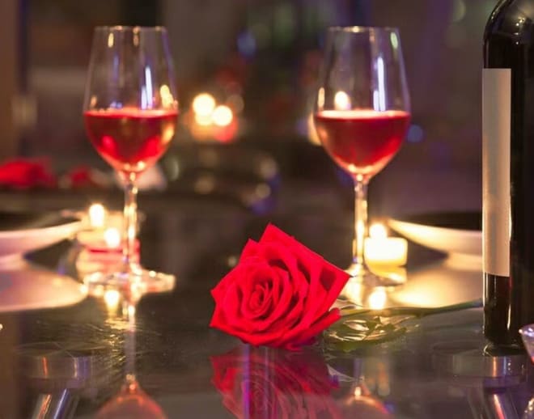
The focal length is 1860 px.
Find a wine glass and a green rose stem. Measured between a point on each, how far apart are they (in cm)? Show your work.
Wine glass: pixel (129, 125), depth ≈ 150.7 cm
Green rose stem: pixel (379, 324), depth ≈ 126.9 cm
Offset in the image plane ≈ 23.9 cm
Depth offset = 150.7 − 126.9 = 23.8 cm
Distance = √(offset in the image plane² + depth offset²) = √(23.9² + 23.8²) = 33.7 cm
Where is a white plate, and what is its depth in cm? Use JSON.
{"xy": [443, 231], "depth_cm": 154.2}
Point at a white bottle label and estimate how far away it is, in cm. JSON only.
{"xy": [495, 169], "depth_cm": 121.8}
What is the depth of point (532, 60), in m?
1.204
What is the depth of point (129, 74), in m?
1.502
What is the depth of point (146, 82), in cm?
150.5
